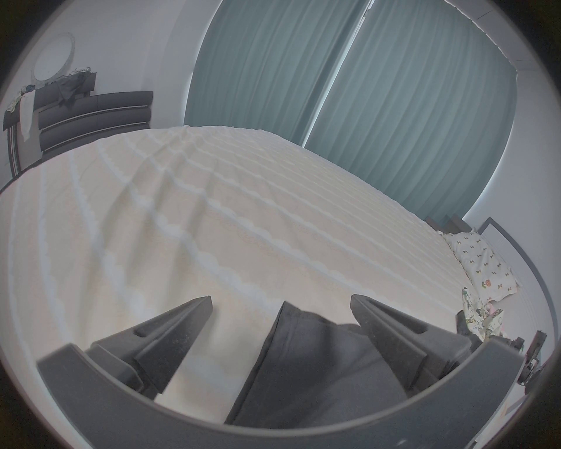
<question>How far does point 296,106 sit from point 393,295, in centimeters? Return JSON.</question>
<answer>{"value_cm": 143.6}</answer>
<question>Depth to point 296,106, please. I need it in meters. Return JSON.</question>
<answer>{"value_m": 1.090}</answer>
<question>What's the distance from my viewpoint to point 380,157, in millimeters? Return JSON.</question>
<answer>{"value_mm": 1071}</answer>
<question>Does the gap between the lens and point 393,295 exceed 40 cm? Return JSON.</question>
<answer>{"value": false}</answer>
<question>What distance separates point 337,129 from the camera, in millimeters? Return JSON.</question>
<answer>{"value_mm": 1089}</answer>
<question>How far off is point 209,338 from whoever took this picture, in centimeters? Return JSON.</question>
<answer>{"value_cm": 9.0}</answer>
